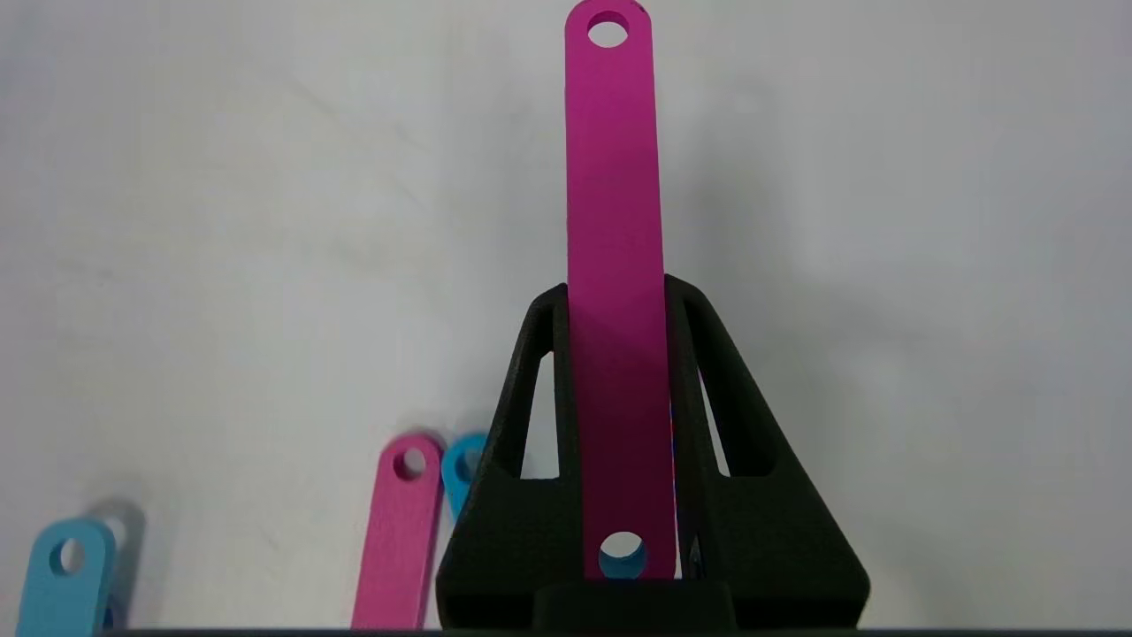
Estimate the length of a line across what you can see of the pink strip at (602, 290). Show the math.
Physical span ≈ 2.0 cm
Endpoints: (568, 292), (664, 287)
Span in pixels = √((664 − 568)² + (292 − 287)²) = 96 px
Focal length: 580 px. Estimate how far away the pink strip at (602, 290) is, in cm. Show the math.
Distance from the camera = focal length × physical span ÷ span in pixels = 580 × 2.0 ÷ 96 = 12.1 cm
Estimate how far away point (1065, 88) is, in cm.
18.7
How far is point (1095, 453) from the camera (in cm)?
16.4
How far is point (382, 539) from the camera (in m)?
0.16
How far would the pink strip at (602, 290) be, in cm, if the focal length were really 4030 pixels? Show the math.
Distance from the camera = focal length × physical span ÷ span in pixels = 4030 × 2.0 ÷ 96 = 84.0 cm
